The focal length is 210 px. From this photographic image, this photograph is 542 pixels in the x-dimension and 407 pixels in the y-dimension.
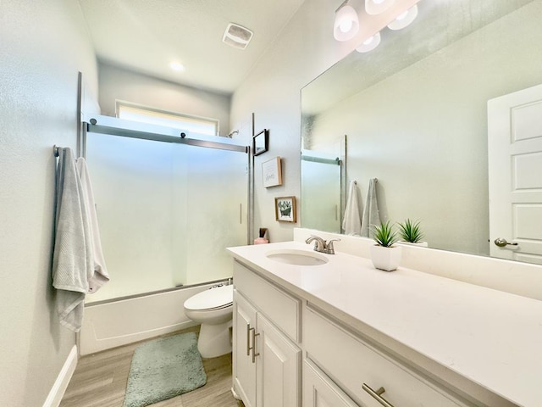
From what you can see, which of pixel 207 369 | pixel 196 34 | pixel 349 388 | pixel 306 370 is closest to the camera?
pixel 349 388

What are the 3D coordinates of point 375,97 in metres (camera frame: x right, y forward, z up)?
(0.55, 1.10, 0.56)

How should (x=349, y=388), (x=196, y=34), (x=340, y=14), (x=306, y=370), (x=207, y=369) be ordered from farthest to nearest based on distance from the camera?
(x=196, y=34)
(x=207, y=369)
(x=340, y=14)
(x=306, y=370)
(x=349, y=388)

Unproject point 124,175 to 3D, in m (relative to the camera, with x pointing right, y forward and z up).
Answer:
(-1.41, 2.00, 0.26)

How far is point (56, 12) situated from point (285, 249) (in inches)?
74.2

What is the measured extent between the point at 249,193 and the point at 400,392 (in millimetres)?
2112

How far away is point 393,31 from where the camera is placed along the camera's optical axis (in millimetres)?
1017

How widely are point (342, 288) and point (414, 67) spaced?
1.01 meters

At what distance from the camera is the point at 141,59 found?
2.19m

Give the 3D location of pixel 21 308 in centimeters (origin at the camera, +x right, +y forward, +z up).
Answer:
(-104, 87, -43)

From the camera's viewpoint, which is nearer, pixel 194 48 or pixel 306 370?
pixel 306 370

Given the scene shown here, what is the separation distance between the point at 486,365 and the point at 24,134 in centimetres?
160

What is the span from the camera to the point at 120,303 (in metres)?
1.83

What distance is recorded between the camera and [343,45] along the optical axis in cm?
126

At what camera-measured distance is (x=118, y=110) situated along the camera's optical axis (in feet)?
7.84

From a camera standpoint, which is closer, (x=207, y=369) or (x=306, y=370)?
(x=306, y=370)

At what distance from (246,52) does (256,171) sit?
45.9 inches

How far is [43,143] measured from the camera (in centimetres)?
105

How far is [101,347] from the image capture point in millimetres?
1710

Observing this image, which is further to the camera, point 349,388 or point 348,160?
point 348,160

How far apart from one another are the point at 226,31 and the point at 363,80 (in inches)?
54.2

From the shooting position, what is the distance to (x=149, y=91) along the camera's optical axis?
8.17 ft

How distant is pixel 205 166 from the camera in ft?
7.72
